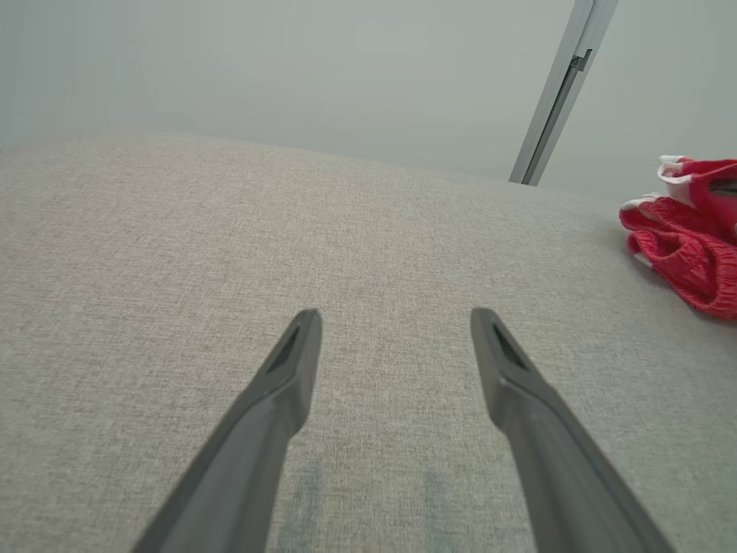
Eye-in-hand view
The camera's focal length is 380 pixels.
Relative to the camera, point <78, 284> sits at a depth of 207 mm.
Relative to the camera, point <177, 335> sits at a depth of 185 mm.
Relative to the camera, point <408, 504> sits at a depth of 139 mm.
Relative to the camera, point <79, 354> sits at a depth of 173 mm.
